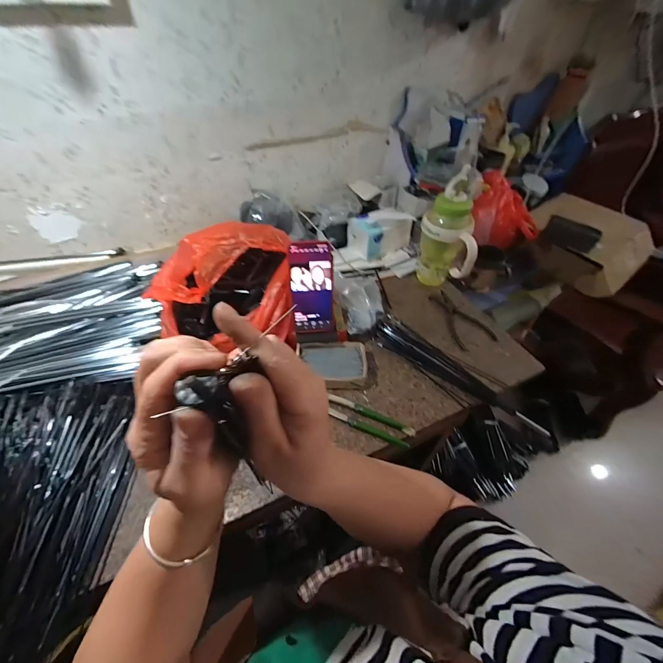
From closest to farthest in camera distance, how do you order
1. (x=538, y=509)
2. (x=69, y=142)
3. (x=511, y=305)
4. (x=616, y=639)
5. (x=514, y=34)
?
(x=616, y=639) → (x=69, y=142) → (x=514, y=34) → (x=511, y=305) → (x=538, y=509)

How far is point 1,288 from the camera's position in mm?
694

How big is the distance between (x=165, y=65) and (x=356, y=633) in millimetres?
855

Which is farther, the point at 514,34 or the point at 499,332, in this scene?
the point at 514,34

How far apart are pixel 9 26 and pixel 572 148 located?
5.022ft

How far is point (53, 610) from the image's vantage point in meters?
0.37

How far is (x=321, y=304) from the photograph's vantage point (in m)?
0.58

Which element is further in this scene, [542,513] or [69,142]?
[542,513]

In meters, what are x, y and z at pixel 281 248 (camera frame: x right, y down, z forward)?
(-0.093, -0.156, 0.582)

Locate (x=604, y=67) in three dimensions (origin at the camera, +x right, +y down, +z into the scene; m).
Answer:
(0.882, -0.852, 1.001)

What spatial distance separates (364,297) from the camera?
664 millimetres

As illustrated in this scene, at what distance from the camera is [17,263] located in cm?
69.6

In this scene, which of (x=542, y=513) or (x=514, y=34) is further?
(x=542, y=513)

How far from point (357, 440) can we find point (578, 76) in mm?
1334

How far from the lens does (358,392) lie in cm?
57.7

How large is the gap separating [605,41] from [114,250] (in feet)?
4.94

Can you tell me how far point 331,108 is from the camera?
2.408 feet

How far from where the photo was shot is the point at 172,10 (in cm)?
52.6

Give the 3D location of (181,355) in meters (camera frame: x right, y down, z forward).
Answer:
(-0.077, 0.012, 0.158)

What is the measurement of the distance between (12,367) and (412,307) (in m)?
0.78

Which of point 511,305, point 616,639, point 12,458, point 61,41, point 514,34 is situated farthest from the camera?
point 511,305

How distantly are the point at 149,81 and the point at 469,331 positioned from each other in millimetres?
811

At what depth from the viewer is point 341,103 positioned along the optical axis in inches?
28.97
